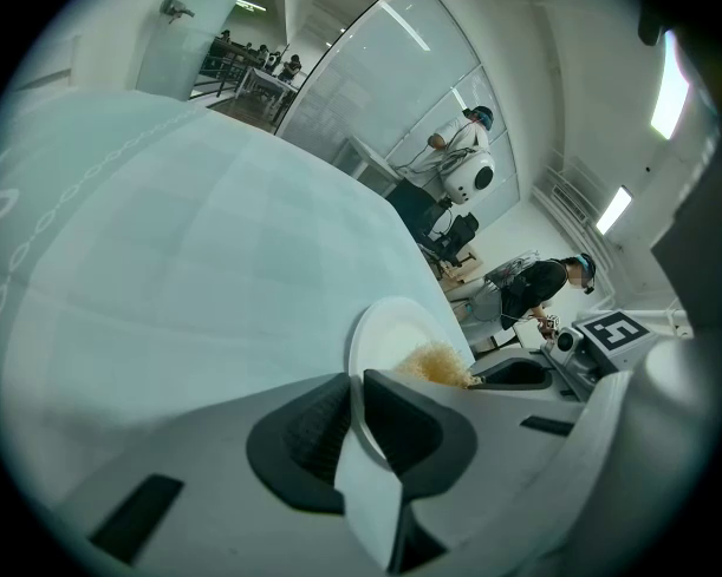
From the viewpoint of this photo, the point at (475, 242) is 3.80 meters away.
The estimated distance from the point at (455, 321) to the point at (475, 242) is 4.48 meters.
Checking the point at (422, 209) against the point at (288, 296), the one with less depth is the point at (288, 296).
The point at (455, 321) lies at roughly 0.31 meters from the camera.
